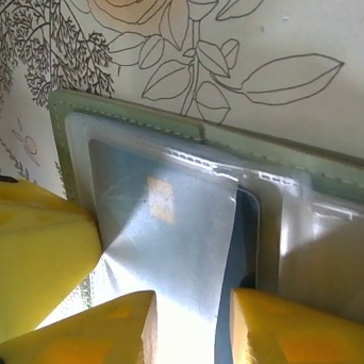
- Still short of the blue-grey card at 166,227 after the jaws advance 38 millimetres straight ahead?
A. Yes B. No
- B
